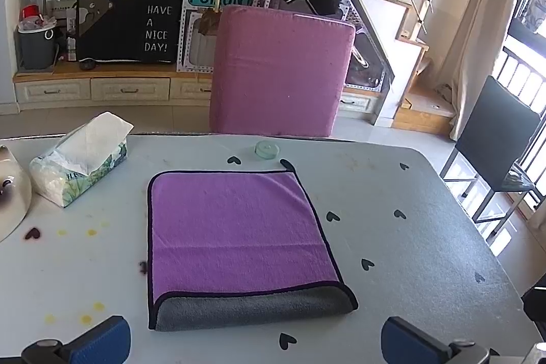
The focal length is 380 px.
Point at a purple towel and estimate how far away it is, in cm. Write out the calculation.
Pixel: (234, 234)
Opposite edges: (147, 252), (328, 244)
Span in pixels = √((328 - 147)² + (252 - 244)²) = 181 px
Actual span ≈ 29.6 cm
Distance = focal length · actual span / span in pixels = 380 · 29.6 / 181 = 62.1 cm
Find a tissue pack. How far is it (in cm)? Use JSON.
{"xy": [80, 167], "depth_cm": 57.5}
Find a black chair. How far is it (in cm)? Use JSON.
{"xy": [494, 145], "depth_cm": 158.8}
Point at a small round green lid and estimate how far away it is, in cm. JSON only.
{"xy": [267, 150], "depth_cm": 78.1}
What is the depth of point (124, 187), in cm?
64.1
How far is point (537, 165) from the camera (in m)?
2.206
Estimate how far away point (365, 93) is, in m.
2.446
